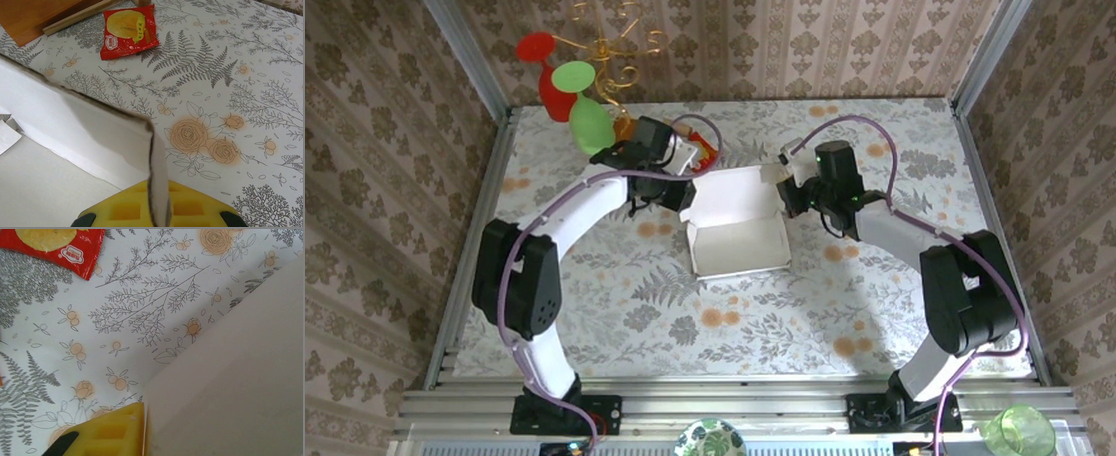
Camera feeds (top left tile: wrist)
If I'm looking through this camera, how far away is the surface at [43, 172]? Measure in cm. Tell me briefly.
The estimated depth of the surface at [43, 172] from the camera is 21.8 centimetres.

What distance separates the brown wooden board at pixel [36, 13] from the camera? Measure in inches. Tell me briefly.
The z-distance from the camera to the brown wooden board at pixel [36, 13] is 12.7 inches.

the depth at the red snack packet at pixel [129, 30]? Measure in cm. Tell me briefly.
The range from the camera to the red snack packet at pixel [129, 30] is 29.3 centimetres.

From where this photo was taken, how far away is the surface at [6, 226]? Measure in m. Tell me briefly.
Measured from the camera, the surface at [6, 226] is 0.195 metres away.

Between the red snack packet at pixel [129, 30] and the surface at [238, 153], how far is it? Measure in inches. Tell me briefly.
The surface at [238, 153] and the red snack packet at pixel [129, 30] are 8.8 inches apart.

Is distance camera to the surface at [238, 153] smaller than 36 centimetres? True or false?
true

